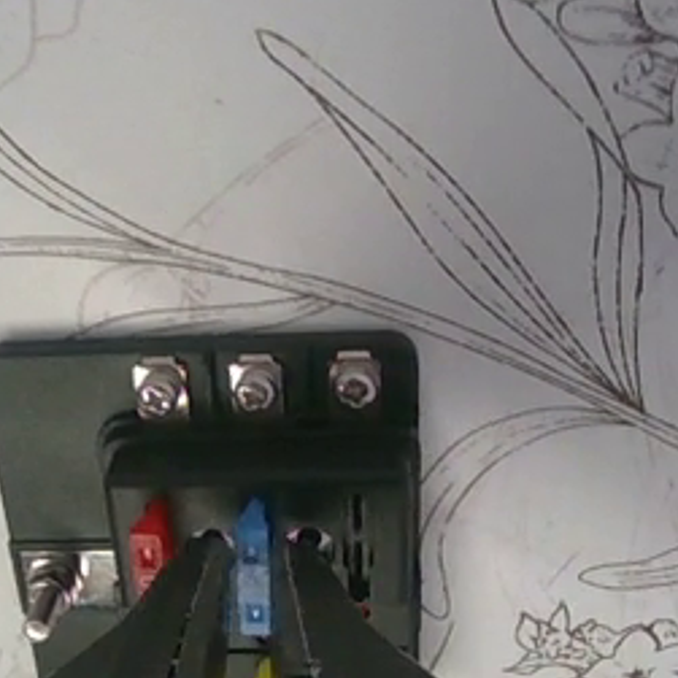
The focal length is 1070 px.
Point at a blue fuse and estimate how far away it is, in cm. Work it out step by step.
Pixel: (249, 525)
Edge pixels: (252, 501), (252, 636)
Span in pixels = 636 − 501 = 135 px
Real span ≈ 2.1 cm
Distance = focal length × real span ÷ span in pixels = 1070 × 2.1 ÷ 135 = 16.6 cm
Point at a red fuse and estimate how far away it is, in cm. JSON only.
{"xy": [149, 538], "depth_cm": 15.4}
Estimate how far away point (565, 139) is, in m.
0.152
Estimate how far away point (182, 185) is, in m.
0.159
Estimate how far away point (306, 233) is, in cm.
16.1
